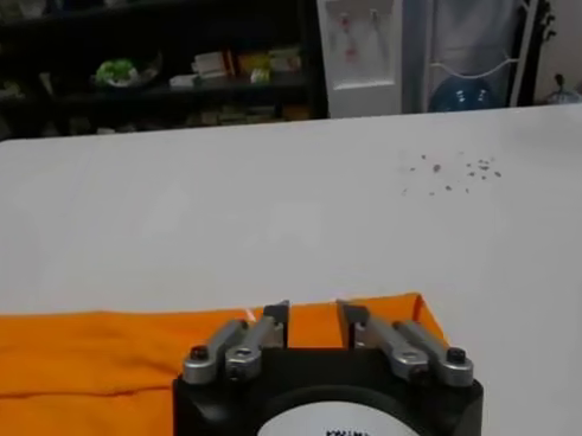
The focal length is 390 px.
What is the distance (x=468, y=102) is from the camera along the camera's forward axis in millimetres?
1557

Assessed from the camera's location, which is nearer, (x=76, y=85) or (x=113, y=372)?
(x=113, y=372)

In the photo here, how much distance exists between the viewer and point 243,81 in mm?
1790

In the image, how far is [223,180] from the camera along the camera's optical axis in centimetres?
55.2

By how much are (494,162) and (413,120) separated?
0.155m

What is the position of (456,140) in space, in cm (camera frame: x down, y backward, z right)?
(-10.6, -52.7, 22.7)

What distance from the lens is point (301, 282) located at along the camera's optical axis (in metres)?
0.384

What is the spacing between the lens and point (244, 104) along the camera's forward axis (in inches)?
81.57

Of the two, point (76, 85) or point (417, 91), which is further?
point (76, 85)

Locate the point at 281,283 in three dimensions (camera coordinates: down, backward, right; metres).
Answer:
(0.065, -0.387, -0.009)

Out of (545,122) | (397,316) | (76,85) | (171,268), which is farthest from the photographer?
(76,85)

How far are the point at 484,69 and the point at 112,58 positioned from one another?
1885 millimetres

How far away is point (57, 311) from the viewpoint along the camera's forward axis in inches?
16.21

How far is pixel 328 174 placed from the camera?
0.518 meters

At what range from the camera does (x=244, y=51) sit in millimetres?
1901

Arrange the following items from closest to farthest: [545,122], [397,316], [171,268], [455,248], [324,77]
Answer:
[397,316]
[455,248]
[171,268]
[545,122]
[324,77]

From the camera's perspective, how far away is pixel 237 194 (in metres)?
0.518

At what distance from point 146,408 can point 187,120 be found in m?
2.008

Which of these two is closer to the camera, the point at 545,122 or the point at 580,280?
the point at 580,280

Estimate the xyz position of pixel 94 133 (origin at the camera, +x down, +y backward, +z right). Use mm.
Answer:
(-506, -2320, -1174)

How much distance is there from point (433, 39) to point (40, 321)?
70.49 inches

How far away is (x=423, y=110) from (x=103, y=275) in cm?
150.3

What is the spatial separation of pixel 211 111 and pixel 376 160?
5.658 feet
